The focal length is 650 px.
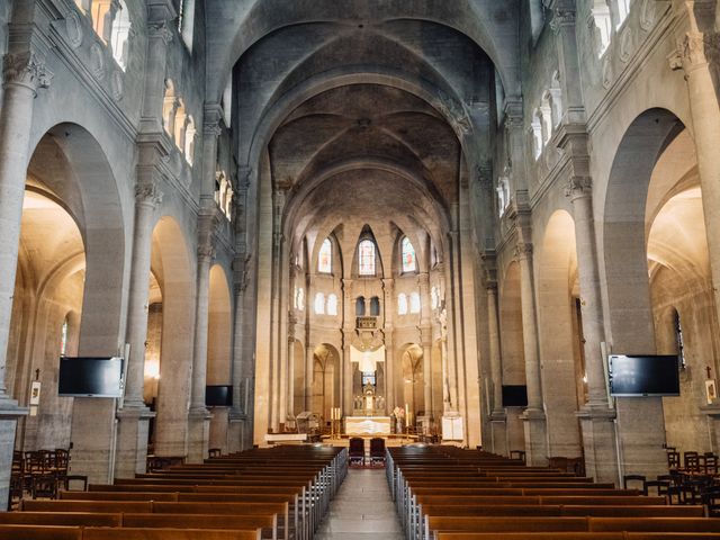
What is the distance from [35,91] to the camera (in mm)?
9578

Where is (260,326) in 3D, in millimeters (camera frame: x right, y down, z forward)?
(-4974, 2838, 32281)

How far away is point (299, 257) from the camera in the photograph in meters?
47.0

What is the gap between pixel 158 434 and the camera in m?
17.4

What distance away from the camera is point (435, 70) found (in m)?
25.8

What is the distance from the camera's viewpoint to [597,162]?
13.6 meters

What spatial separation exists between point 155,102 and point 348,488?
11.4 m

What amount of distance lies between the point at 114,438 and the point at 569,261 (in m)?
12.7

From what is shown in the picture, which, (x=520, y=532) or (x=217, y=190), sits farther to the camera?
(x=217, y=190)

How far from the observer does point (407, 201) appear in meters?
42.9

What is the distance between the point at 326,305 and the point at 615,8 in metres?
38.1

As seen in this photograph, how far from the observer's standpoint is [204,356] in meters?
19.4

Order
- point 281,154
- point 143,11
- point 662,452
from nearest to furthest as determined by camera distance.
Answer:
1. point 662,452
2. point 143,11
3. point 281,154

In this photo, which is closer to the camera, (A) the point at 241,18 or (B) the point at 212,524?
(B) the point at 212,524

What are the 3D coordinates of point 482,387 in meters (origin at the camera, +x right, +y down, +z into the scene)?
(4.76, 4.59, 25.20)

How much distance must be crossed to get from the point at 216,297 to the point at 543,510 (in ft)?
60.2

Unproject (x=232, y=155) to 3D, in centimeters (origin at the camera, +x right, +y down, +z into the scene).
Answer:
(-495, -443, 2506)

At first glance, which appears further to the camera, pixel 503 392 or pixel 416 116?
pixel 416 116

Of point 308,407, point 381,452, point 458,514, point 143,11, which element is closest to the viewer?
point 458,514

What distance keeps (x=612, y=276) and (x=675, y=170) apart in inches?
171

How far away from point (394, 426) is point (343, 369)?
582 centimetres

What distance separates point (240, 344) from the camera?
24188mm

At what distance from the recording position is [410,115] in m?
32.4
